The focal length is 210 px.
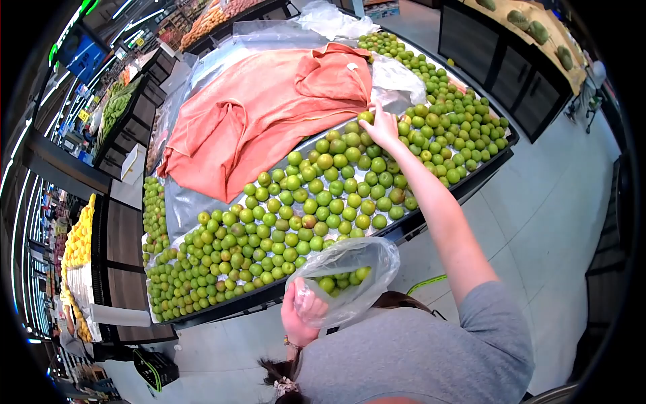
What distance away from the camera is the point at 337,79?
0.533 m

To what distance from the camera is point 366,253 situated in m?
0.449

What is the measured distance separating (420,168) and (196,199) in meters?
0.639

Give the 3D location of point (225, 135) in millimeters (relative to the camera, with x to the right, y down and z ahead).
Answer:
(-280, -200, 557)

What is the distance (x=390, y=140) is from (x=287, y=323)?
413 mm

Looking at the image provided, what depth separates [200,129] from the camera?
0.539 meters

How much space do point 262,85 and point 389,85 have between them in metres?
0.371

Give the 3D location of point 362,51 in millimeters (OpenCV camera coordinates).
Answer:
(175, -595, 646)

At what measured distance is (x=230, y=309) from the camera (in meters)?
0.599

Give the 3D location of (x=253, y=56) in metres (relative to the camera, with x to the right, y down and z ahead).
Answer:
(-0.207, -0.468, 0.522)

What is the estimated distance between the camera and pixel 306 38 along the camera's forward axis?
2.249 ft

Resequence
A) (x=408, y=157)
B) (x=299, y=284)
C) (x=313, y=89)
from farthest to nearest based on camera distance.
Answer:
(x=313, y=89) → (x=408, y=157) → (x=299, y=284)

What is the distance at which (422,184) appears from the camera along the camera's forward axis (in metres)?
0.352

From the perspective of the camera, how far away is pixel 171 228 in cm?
60.5

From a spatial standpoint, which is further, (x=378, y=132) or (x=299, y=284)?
(x=378, y=132)

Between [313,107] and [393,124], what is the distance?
223 mm

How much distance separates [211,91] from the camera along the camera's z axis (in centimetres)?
54.4

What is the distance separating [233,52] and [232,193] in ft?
1.594

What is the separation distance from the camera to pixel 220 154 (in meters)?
0.552

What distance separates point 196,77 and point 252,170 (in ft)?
1.413

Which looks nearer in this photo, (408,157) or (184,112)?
(408,157)

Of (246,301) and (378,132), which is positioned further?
(246,301)

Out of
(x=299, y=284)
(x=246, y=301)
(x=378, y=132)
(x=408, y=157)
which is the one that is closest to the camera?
(x=299, y=284)
